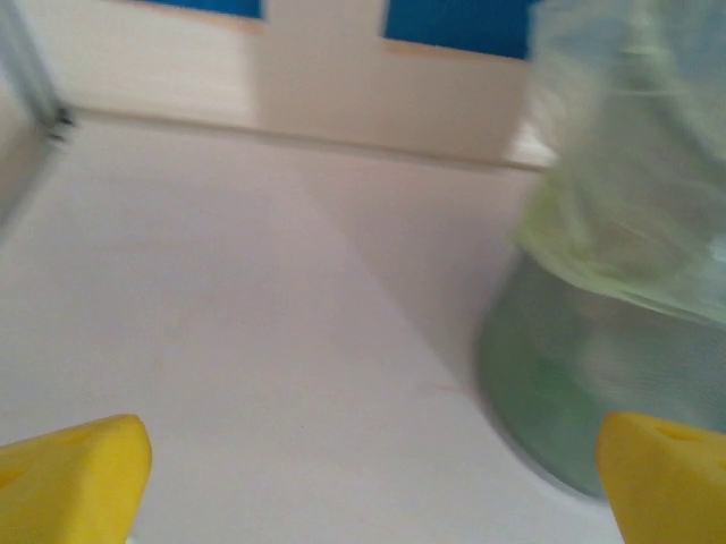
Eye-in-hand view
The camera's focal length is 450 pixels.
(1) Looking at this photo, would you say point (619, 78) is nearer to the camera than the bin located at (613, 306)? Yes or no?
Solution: yes
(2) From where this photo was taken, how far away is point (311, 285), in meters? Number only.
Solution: 0.431
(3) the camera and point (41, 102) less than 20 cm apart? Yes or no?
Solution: no
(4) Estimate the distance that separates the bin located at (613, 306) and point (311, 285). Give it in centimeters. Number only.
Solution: 27.4
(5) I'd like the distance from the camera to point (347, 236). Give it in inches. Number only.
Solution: 18.7
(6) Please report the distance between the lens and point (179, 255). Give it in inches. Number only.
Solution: 17.0
